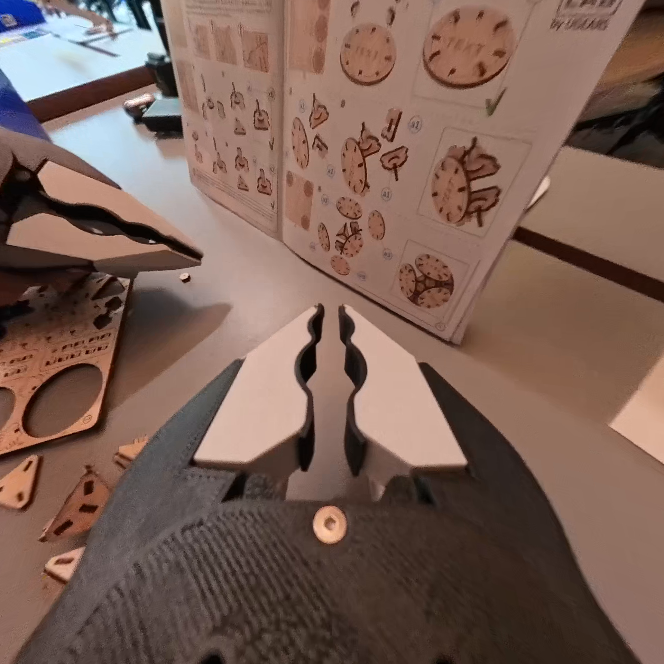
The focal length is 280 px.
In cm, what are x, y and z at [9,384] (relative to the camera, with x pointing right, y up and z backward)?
(-23.8, -3.9, -20.6)

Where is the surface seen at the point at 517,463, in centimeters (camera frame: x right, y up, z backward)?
(4.3, -3.0, -6.4)

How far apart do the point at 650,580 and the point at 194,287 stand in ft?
1.057

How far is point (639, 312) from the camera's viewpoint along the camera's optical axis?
0.619ft

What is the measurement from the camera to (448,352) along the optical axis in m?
0.187

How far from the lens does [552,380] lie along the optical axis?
0.558 feet

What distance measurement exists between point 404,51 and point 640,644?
0.895 ft

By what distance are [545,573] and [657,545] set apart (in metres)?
0.145

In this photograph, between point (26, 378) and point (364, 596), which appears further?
point (26, 378)

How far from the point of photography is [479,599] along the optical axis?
4.2cm

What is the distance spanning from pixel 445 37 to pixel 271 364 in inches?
6.22

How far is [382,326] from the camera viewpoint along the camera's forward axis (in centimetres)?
20.4

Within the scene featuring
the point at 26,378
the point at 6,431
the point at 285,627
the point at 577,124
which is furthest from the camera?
the point at 577,124

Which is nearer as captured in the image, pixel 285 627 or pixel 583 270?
pixel 285 627

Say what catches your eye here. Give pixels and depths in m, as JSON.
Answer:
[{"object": "open instruction booklet", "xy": [359, 144], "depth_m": 0.169}]

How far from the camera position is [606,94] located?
1.551 meters

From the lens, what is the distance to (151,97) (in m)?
0.473

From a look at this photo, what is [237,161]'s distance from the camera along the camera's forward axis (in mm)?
266
